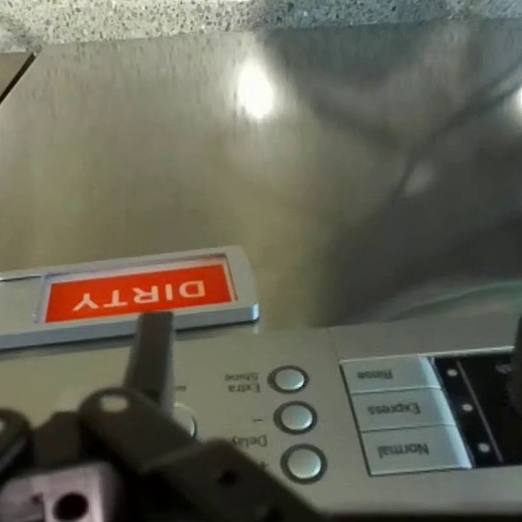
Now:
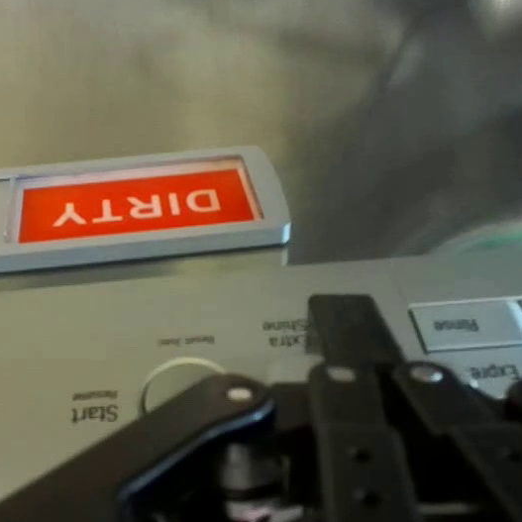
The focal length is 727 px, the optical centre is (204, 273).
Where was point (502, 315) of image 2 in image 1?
[413, 367]
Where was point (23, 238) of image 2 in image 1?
[48, 319]
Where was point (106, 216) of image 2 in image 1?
[114, 302]
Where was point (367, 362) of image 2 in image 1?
on the gripper
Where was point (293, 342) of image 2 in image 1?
[246, 388]
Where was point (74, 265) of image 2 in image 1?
[87, 340]
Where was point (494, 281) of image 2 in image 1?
[411, 342]
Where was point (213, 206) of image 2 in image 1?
[199, 293]
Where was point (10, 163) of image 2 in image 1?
[43, 266]
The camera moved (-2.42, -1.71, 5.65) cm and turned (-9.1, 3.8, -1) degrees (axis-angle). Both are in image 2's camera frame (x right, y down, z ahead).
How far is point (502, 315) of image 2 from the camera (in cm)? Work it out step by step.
In image 1: (413, 367)
Lens distortion: small
Corrected for the turn = (413, 367) rotated by (9.1, -3.8, 1) degrees = (360, 254)
Disparity in x = 360 - 502 = -142 px
Pixels from centre = 360 - 204 = 156 px
Depth = (focal length * move right - pixels from centre * move ahead) / disparity = (727 * (-2.42) - 156 * 5.65) / (-142) = (-1759.34 - 881.4) / (-142) = -2640.74 / (-142) = 18.6 cm
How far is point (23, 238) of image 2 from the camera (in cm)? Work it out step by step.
In image 1: (48, 319)
Lens distortion: small
Corrected for the turn = (48, 319) rotated by (9.1, -3.8, 1) degrees = (-4, 200)
Disparity in y = 200 - 238 = -38 px
Pixels from centre = 200 - 273 = -73 px
Depth = (focal length * move down - pixels from centre * move ahead) / disparity = (727 * (-1.71) - (-73) * 5.65) / (-38) = (-1243.17 - (-412.45)) / (-38) = -830.72 / (-38) = 21.9 cm
